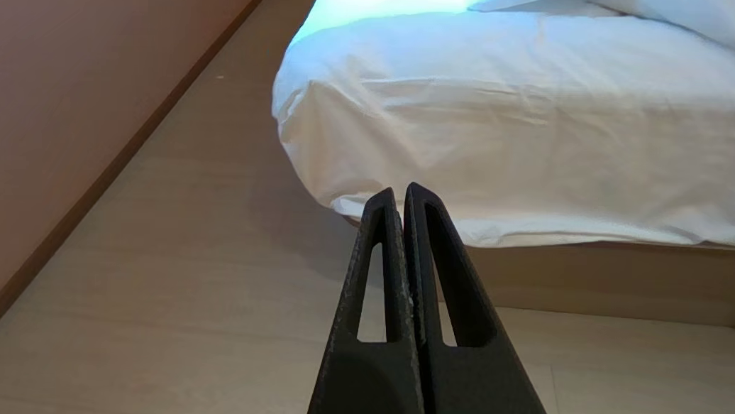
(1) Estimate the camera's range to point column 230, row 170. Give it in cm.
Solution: 136.5 cm.
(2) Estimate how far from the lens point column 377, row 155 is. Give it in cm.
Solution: 71.0 cm.
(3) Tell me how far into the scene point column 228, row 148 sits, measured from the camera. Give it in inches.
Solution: 56.8 in.
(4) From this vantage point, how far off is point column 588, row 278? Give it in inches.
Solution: 35.7 in.
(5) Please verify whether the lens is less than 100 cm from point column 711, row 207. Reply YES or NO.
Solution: YES.
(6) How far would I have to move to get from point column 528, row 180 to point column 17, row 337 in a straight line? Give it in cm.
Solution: 111.6 cm.
